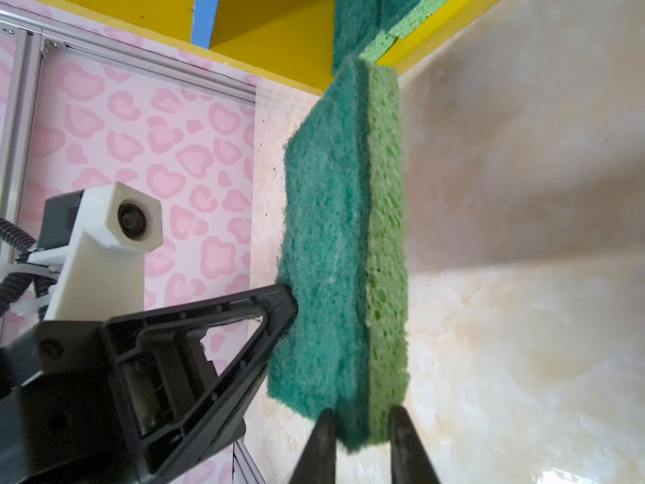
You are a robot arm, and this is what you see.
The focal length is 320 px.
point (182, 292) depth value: 71.3 centimetres
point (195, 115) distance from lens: 77.2 centimetres
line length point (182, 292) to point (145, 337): 61.3 centimetres
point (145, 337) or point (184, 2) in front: point (145, 337)
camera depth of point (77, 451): 12.1 centimetres
